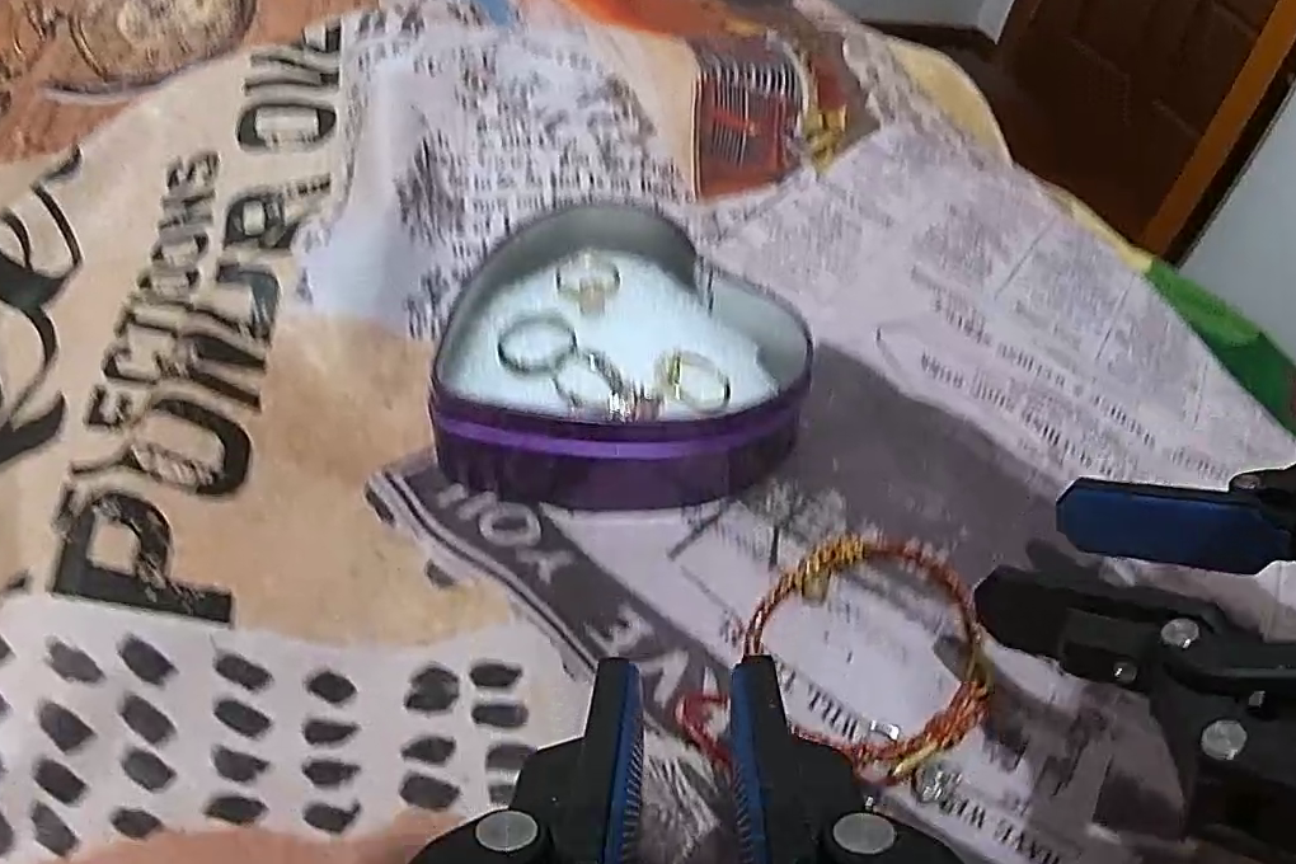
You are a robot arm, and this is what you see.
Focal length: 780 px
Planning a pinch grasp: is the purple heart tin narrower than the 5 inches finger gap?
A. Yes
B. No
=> A. Yes
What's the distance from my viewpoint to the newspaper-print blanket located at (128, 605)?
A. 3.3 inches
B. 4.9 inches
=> B. 4.9 inches
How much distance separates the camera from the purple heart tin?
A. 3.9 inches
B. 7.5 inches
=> B. 7.5 inches
